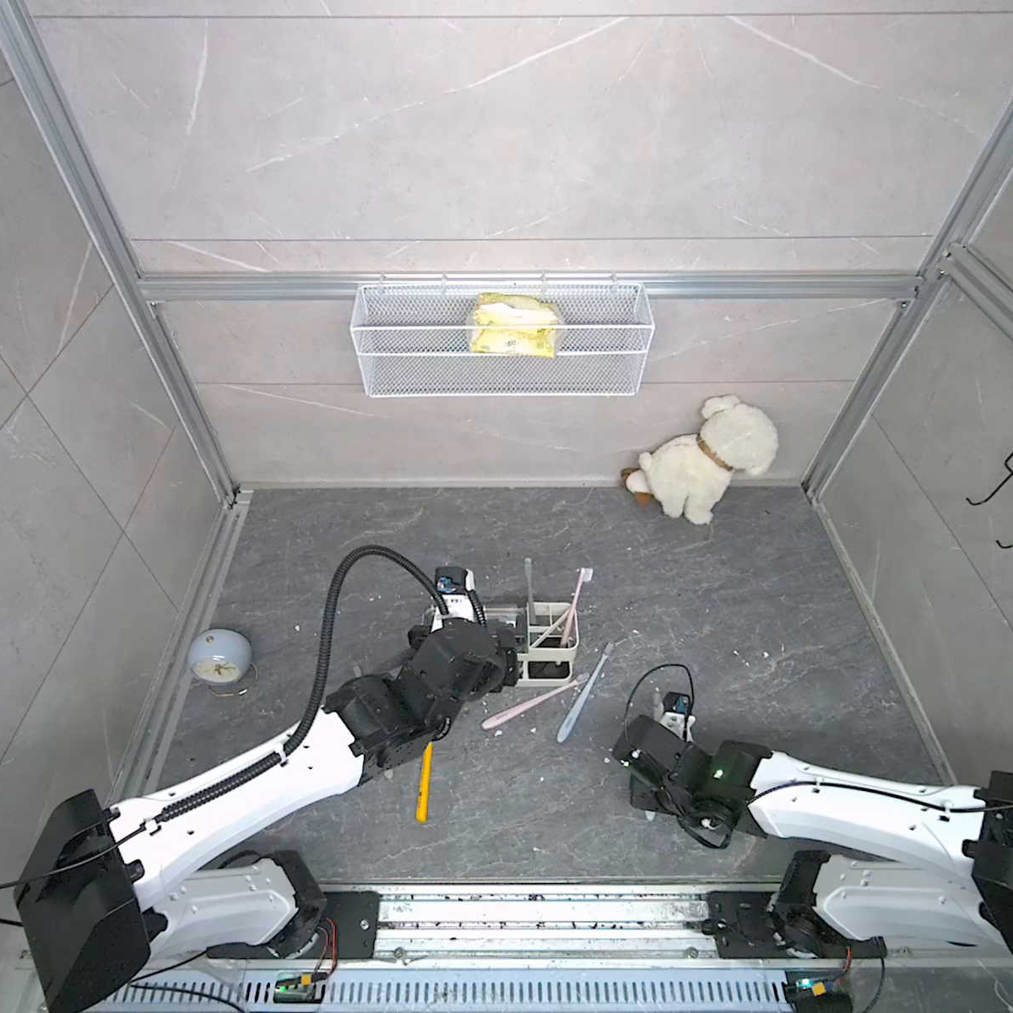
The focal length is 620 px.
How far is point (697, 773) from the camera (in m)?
0.66
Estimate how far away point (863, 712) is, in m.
0.94
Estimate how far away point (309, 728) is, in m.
0.51
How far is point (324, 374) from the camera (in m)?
1.07
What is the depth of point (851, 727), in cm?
92.0
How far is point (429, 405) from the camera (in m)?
1.13
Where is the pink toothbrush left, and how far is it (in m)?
(497, 718), 0.917 m
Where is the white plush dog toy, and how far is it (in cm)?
(690, 474), 111.3 cm
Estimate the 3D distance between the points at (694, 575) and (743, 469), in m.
0.21
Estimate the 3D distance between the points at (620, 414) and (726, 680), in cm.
50.2
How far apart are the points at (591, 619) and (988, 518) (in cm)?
57.8
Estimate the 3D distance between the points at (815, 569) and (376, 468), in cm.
85.5
